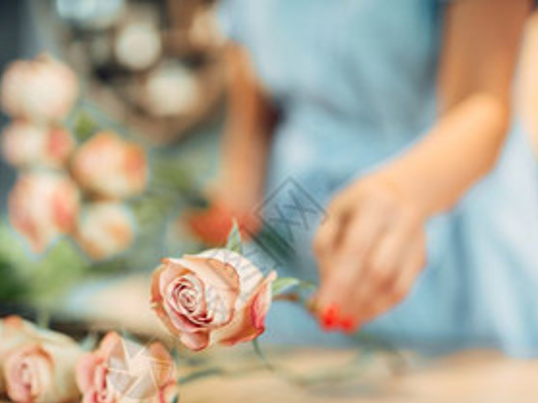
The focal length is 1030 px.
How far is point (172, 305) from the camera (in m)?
0.456
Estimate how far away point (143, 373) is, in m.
0.481
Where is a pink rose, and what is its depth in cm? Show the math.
Position in the image: (211, 297)
Edges: (151, 292), (270, 303)
Size in the image = sqrt((270 - 151)^2 + (303 - 292)^2) = 120 px
Physical size: about 5.3 cm
Depth = focal length * physical size / size in the image = 1030 * 5.3 / 120 = 45.5 cm
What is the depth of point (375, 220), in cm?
61.4
